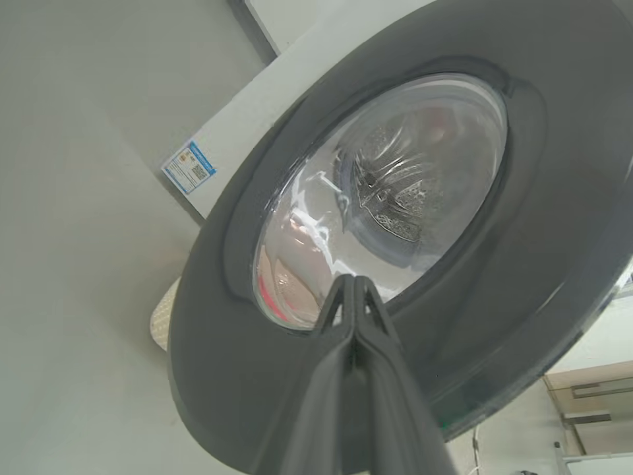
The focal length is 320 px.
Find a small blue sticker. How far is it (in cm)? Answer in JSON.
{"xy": [188, 167], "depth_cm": 58.8}
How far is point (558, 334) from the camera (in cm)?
10.4
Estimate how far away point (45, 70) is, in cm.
46.6
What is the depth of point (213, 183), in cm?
59.0
